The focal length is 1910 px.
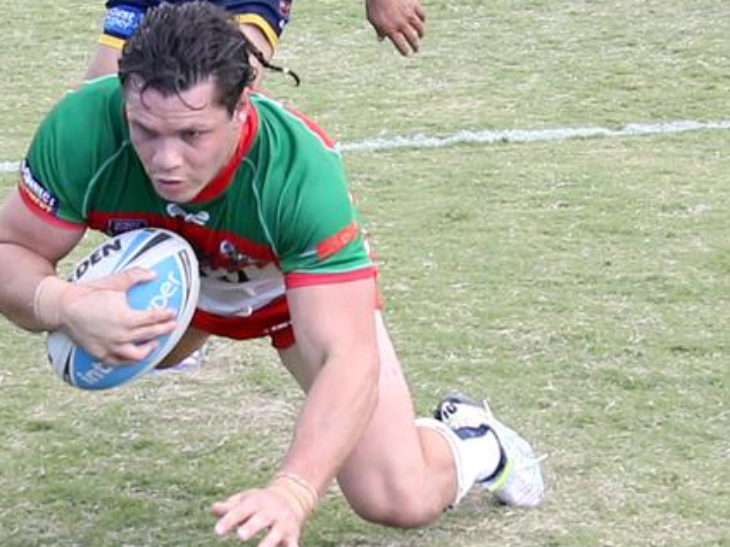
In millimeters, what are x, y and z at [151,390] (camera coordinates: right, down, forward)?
(-626, 343, 5571)

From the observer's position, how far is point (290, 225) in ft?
13.3

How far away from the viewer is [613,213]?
7.21 m

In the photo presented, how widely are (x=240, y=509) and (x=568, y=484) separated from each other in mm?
1667

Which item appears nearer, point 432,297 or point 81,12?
point 432,297

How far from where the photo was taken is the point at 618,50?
10034mm

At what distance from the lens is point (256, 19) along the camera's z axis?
563 centimetres

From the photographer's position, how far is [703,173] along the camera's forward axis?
7.76m

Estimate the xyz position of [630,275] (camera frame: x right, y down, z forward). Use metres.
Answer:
(0.90, 0.01, 6.51)

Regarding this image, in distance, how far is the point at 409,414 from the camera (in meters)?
4.59

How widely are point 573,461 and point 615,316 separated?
1.18 meters

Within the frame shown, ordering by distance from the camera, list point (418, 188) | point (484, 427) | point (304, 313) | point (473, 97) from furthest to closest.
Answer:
point (473, 97) > point (418, 188) > point (484, 427) > point (304, 313)

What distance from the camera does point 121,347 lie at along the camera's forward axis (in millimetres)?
3995

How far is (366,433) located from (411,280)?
2.09m

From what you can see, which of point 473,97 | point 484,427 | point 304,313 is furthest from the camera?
point 473,97

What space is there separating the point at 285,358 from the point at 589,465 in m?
0.86

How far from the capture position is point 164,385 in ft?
18.4

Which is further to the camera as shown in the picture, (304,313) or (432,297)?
(432,297)

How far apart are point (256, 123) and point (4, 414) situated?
1613 millimetres

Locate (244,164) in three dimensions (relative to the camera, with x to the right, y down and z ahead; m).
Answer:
(-0.26, -0.24, 4.13)

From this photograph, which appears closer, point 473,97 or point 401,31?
point 401,31

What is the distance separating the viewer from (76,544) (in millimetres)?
4503

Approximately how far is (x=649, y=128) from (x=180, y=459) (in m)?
4.04
